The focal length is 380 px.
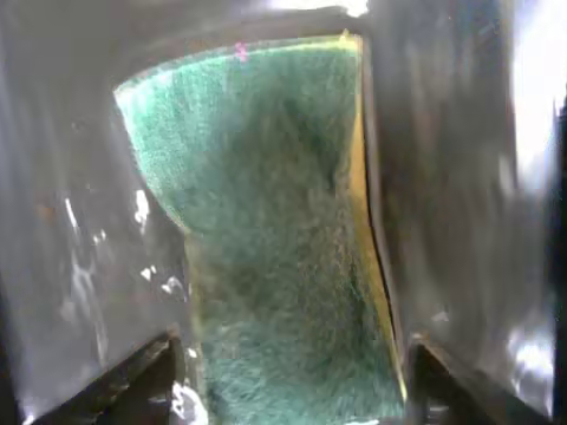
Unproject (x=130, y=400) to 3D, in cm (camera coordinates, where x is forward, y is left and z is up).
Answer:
(6.9, 2.7, -3.4)

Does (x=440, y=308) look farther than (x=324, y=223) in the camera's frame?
Yes

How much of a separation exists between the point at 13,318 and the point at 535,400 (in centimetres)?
17.3

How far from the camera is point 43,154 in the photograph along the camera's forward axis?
114 millimetres

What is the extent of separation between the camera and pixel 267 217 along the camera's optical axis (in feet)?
0.297

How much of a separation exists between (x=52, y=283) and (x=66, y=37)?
0.244ft

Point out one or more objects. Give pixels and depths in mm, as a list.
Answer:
- green sponge [262, 236]: 91 mm

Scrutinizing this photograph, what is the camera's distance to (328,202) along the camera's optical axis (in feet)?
0.301

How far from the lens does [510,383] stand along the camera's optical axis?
122 millimetres

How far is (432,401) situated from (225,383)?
0.049m

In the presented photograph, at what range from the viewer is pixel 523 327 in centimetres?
11.7

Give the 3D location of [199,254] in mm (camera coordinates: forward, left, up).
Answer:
(96, 21, -10)

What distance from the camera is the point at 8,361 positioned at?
0.127 m

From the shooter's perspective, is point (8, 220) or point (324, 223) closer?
point (324, 223)

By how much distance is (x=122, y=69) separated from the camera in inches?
4.19

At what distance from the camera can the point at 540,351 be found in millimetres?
119
